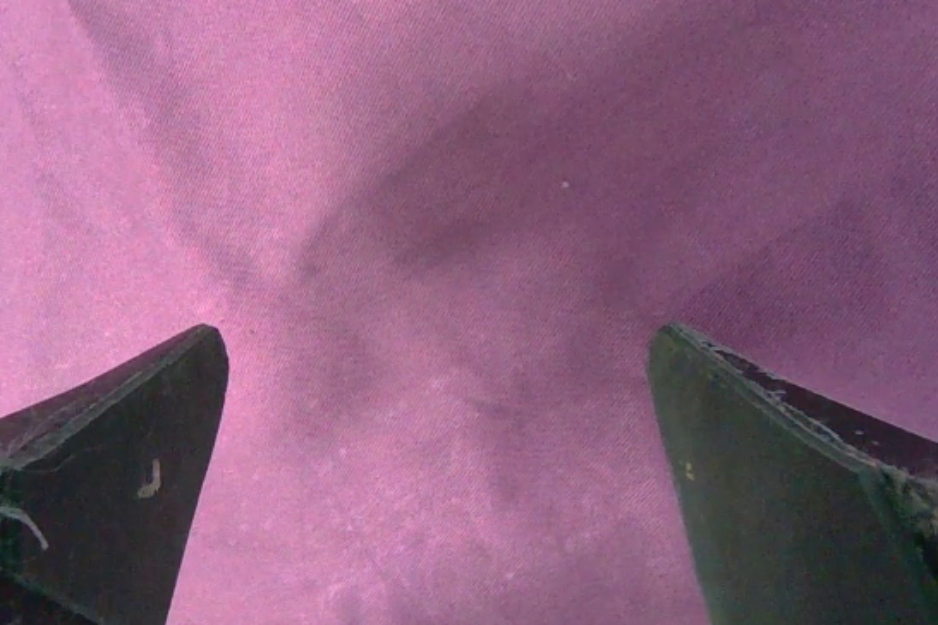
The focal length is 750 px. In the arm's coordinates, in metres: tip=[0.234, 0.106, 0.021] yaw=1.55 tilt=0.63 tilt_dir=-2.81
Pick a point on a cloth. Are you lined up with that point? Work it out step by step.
Cloth: pixel (435, 103)
Going straight down, the gripper lands at: (456, 309)
Error right in the image ~ -0.004 m
Error up in the image ~ 0.045 m
Image right, in the arm's axes = (cos(yaw), sin(yaw)) = (cos(1.55), sin(1.55)) = (0.021, 1.000)
Image up, in the arm's axes = (-sin(yaw), cos(yaw)) = (-1.000, 0.021)
Move = error right * image right + error up * image up = -0.004 * (0.021, 1.000) + 0.045 * (-1.000, 0.021) = (-0.045, -0.003) m
New position = tip + move = (0.234, 0.106) + (-0.045, -0.003) = (0.189, 0.103) m
Length of the move = sqrt((-0.045)**2 + (-0.003)**2) = 0.045 m
Lined up (within 0.02 m)? 0.045 >= 0.02, so no
